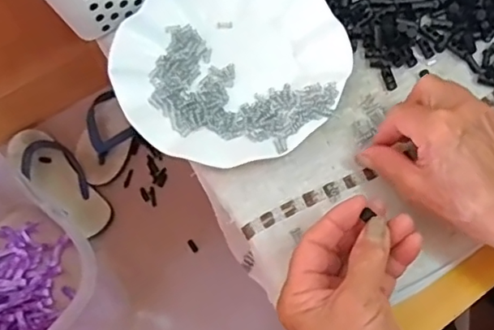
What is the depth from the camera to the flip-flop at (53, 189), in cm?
92.4
